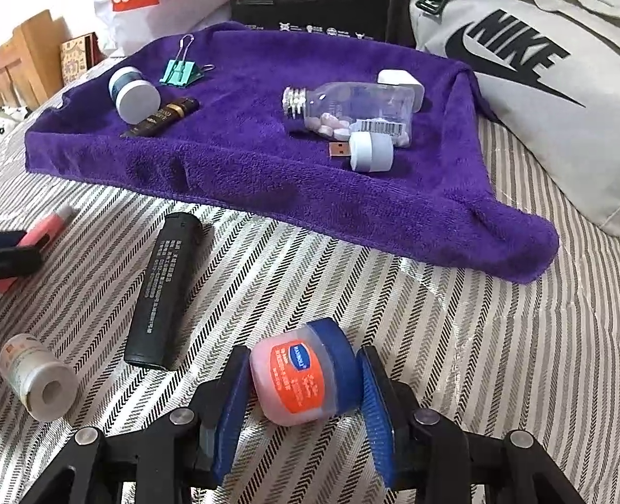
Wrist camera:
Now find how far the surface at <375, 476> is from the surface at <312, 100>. 19.5 cm
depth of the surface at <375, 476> 9.5 cm
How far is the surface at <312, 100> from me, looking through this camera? 18.2 cm
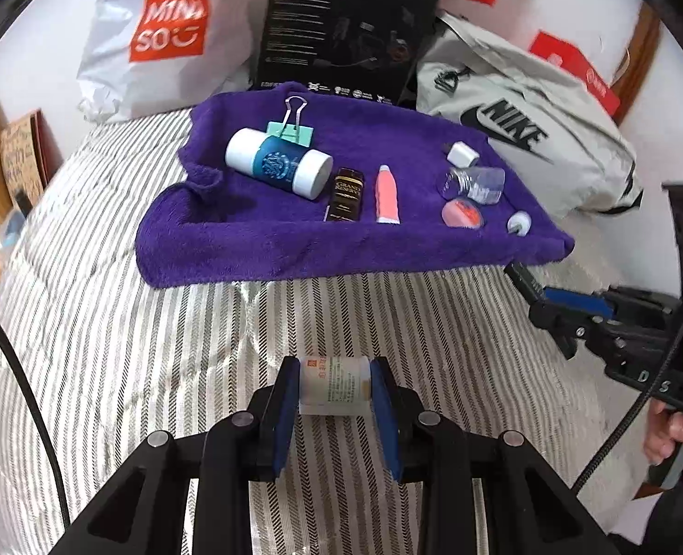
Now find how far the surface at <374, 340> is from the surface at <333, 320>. 2.6 cm
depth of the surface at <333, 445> 12.0 cm
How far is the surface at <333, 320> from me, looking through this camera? 16.1 cm
